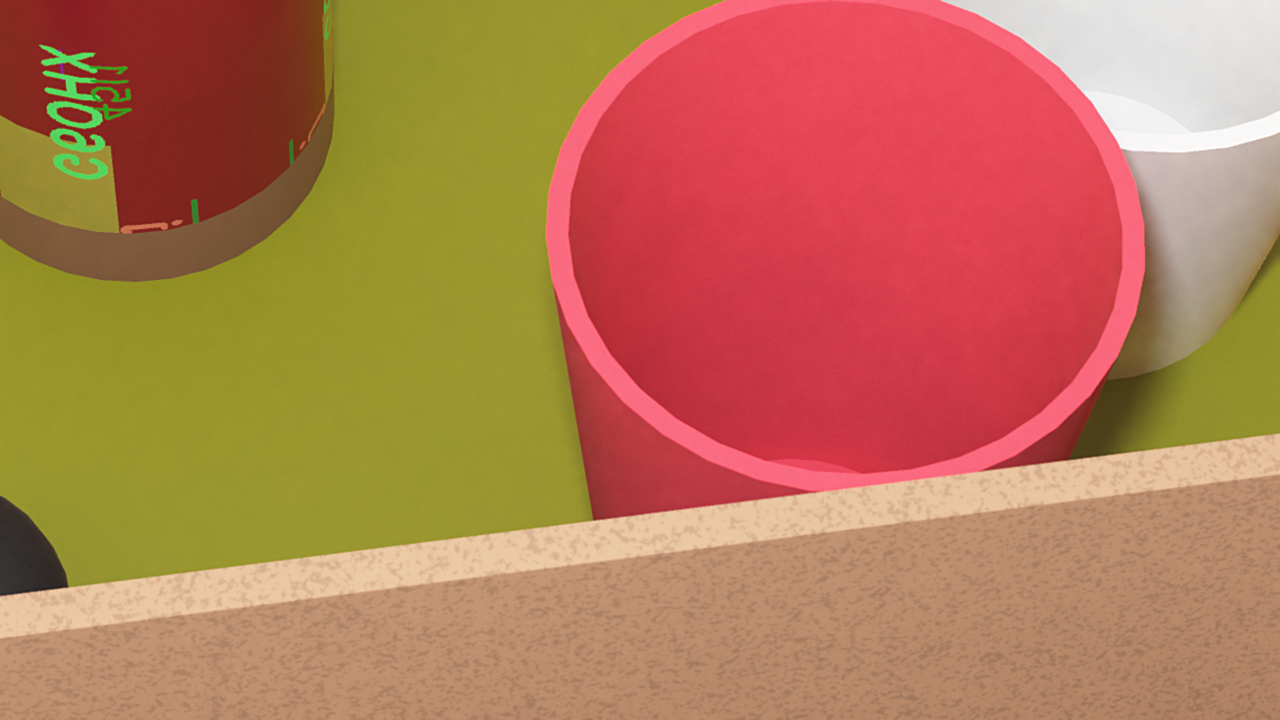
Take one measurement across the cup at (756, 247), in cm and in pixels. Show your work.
Physical size ≈ 8.2 cm
Edges: (551, 274), (1138, 199)
Apparent size = √((1138 − 551)² + (274 − 199)²) = 592 px
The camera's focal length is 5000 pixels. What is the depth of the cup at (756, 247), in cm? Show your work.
Distance from the camera = focal length × physical size ÷ apparent size = 5000 × 8.2 ÷ 592 = 69.3 cm
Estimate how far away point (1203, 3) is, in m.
0.80
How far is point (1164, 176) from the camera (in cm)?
73.0
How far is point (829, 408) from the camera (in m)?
0.78
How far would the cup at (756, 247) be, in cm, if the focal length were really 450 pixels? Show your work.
Distance from the camera = focal length × physical size ÷ apparent size = 450 × 8.2 ÷ 592 = 6.2 cm
